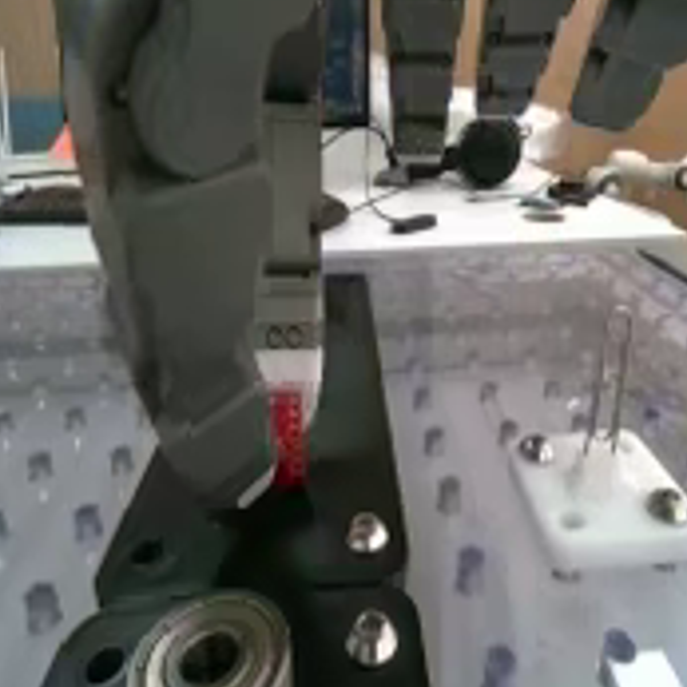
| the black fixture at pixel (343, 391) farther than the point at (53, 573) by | 4.8 centimetres |
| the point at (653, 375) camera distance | 20.2 centimetres |
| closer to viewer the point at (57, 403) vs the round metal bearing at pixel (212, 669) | The round metal bearing at pixel (212, 669) |
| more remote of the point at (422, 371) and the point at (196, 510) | The point at (422, 371) |
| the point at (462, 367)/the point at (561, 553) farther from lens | The point at (462, 367) |
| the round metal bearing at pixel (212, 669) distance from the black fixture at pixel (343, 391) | 10.3 centimetres |
